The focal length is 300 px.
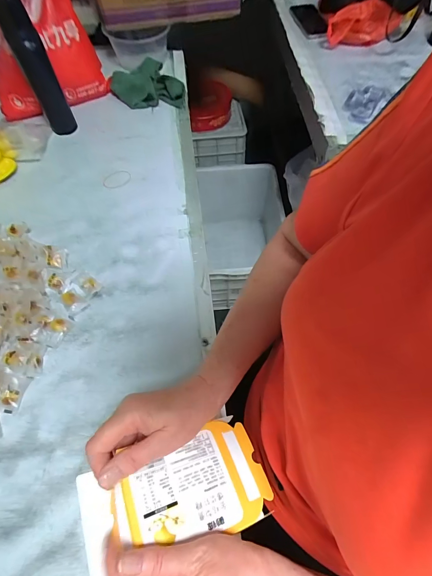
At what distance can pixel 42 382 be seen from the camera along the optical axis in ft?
1.382

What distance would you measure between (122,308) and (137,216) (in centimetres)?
19.2

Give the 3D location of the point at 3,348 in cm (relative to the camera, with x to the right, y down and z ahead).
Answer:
(-30.0, 9.1, 42.8)

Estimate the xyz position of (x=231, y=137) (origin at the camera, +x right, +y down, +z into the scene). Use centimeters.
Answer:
(6.7, -61.3, 135.4)

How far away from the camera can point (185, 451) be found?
28.5 cm

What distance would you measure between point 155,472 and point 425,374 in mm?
239

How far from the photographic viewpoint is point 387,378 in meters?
0.165

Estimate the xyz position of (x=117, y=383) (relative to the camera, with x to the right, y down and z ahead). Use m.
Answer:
(-0.141, 0.141, 0.424)

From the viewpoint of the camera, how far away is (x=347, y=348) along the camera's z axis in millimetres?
184

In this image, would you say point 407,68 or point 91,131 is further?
point 407,68

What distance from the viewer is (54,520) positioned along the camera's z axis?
1.093ft

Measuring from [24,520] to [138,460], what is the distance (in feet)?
0.722

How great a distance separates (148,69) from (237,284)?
617 mm

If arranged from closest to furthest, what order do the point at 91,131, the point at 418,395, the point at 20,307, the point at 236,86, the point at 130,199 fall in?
the point at 418,395
the point at 20,307
the point at 130,199
the point at 91,131
the point at 236,86

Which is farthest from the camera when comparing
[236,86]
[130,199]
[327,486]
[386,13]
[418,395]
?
[236,86]

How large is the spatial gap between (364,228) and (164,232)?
17.17 inches

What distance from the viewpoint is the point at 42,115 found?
2.399 feet

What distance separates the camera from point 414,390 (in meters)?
0.153

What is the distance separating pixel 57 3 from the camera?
677mm

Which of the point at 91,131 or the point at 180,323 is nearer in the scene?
the point at 180,323

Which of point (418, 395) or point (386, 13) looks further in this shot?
point (386, 13)

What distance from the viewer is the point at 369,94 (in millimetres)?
766

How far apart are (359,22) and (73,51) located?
690 millimetres
